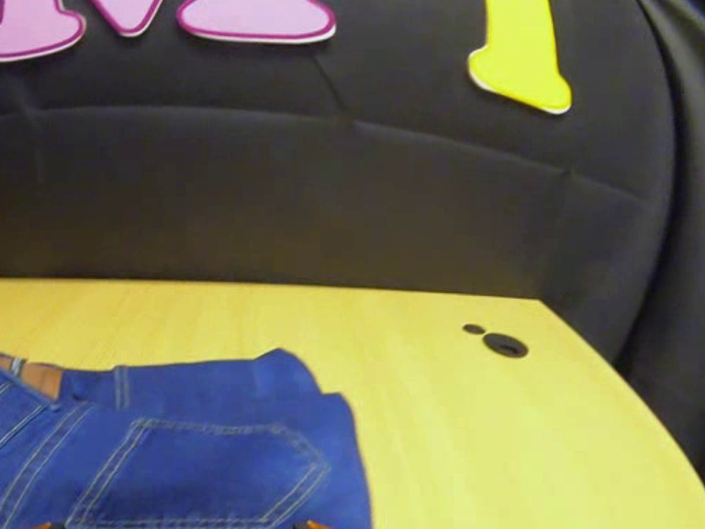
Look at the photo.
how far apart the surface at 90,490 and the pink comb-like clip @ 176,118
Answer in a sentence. I can't tell, because I don't see any pink comb-like clip.
The surface at 444,510 from the tabletop @ 525,480, distance? Answer in a sentence. In the real scene, the surface at 444,510 and the tabletop @ 525,480 are separated by 3.3 inches, point to point.
I'd like the distance from the camera to the surface at 155,49. Answer in a sentence. The surface at 155,49 lies at roughly 14.6 inches from the camera.
